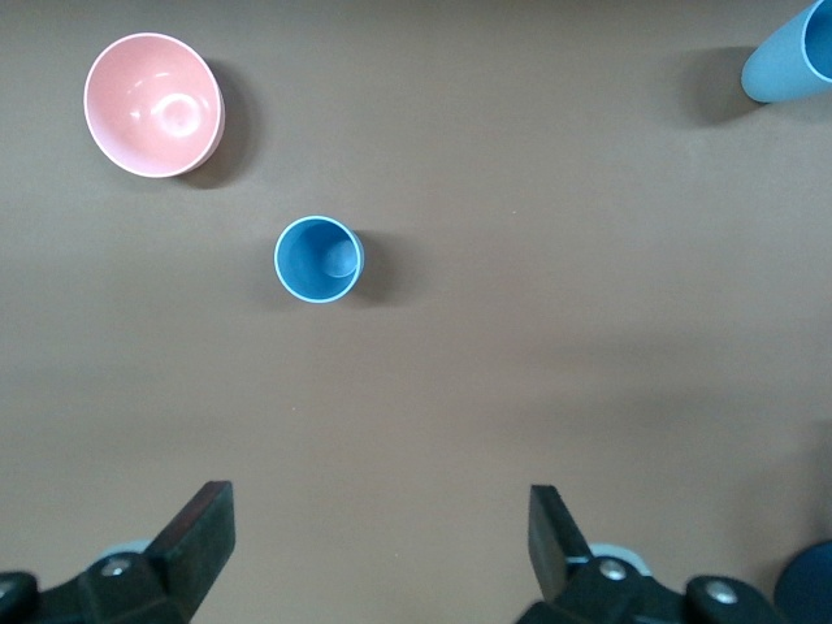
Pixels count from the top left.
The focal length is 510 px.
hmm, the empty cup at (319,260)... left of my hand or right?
left
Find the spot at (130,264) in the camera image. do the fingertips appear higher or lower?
lower
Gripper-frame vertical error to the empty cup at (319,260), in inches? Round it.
up: 3
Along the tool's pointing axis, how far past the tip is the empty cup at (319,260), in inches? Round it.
16
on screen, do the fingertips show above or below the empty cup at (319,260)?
below
